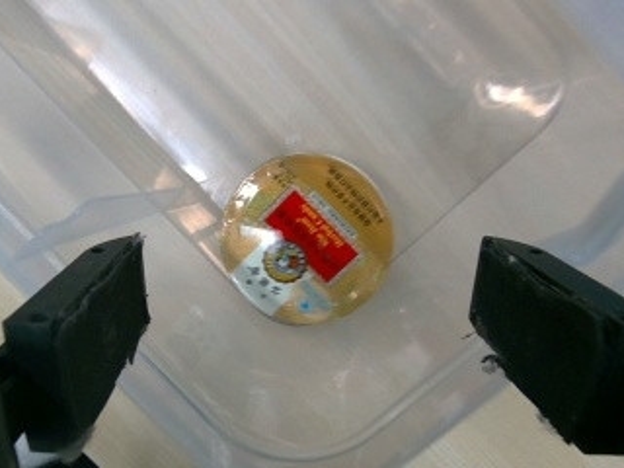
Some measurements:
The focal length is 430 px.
Q1. How broad is the round jar? (in inches) Round it.
A1. 3 inches

Q2. What is the depth value of the round jar? (in inches) Round it.
A2. 7 inches

